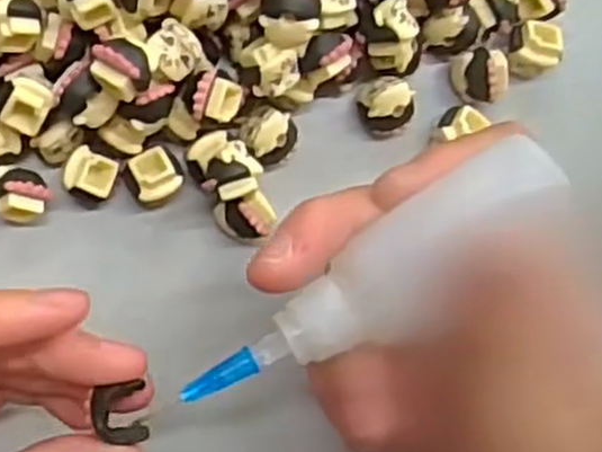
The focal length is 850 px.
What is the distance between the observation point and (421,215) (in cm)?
18.4

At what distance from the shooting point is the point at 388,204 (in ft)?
0.617

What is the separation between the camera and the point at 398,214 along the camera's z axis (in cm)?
18.6

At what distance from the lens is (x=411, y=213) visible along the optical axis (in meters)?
0.185

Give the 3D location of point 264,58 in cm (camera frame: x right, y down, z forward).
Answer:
(-1.1, -4.6, 23.1)

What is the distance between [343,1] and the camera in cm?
23.8

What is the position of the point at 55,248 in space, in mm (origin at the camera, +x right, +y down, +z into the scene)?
(-72, 6, 243)

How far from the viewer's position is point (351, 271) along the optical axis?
0.609ft

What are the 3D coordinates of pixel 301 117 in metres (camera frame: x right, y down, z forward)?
(-0.001, -0.034, 0.267)

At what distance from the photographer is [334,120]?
269 mm

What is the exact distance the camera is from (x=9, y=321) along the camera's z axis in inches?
6.70

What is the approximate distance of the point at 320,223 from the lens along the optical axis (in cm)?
18.2

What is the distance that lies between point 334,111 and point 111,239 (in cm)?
8.0
